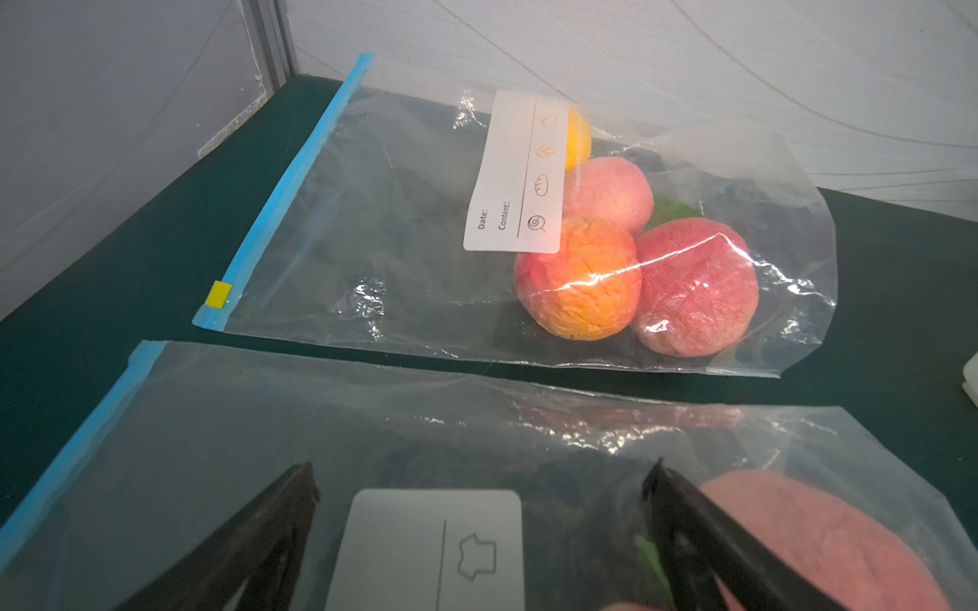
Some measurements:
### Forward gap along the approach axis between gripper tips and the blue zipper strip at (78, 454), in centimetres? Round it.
3 centimetres

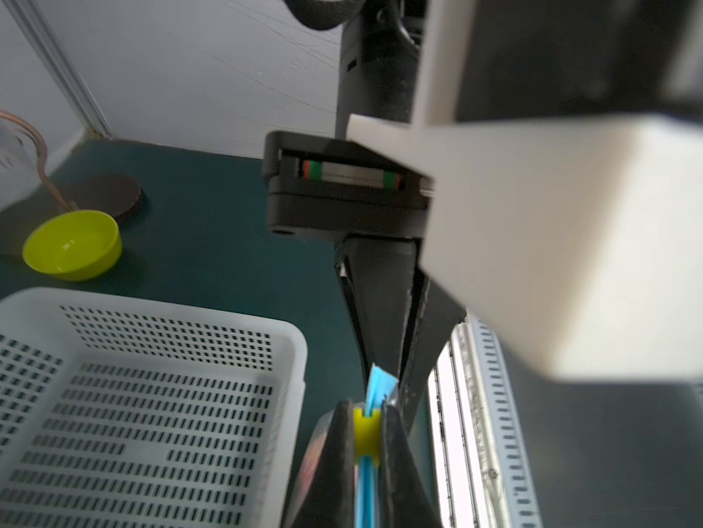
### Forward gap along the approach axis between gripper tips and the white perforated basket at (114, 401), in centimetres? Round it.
19 centimetres

